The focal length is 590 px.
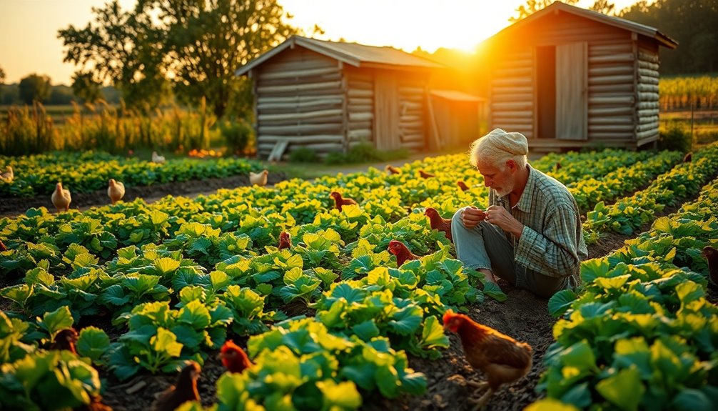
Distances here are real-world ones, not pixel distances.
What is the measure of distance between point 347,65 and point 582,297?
1674 cm

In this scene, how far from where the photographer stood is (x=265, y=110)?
21562 mm

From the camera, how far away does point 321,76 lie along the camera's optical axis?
65.4 ft

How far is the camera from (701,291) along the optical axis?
10.7ft

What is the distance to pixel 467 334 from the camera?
10.9ft

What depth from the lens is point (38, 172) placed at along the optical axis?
13195mm

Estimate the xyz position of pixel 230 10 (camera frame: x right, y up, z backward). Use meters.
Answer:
(-7.61, 11.51, -34.59)

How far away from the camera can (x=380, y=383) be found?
2.86 metres

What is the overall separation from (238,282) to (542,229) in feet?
8.04

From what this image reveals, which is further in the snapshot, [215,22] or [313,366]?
[215,22]

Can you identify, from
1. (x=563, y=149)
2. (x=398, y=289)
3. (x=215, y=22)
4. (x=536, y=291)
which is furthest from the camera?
(x=215, y=22)

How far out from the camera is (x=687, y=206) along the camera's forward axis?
23.7 ft

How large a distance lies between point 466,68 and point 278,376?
37.5 meters

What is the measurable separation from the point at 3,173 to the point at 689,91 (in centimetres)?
2590

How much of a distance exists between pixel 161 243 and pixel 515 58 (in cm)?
1477

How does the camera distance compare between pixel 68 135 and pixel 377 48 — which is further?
pixel 377 48

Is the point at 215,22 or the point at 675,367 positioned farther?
the point at 215,22

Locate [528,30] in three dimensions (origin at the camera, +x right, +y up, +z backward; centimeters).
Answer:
(538, 555, -1858)

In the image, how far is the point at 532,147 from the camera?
19109mm

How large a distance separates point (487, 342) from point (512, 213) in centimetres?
185

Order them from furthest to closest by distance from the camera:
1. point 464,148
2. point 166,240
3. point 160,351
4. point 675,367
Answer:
point 464,148
point 166,240
point 160,351
point 675,367

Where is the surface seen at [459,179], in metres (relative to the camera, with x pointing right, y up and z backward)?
(1.83, 0.47, -10.60)

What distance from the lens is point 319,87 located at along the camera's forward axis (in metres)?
19.9
